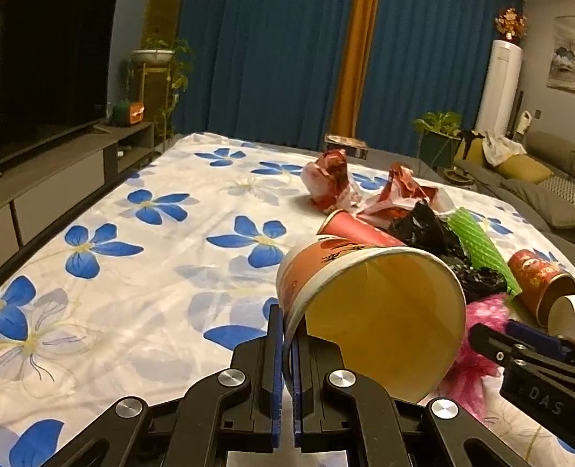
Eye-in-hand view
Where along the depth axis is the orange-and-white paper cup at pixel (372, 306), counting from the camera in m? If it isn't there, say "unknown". 0.16 m.
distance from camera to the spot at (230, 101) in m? About 3.14 m.
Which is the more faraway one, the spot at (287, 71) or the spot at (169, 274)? The spot at (287, 71), I'd say.
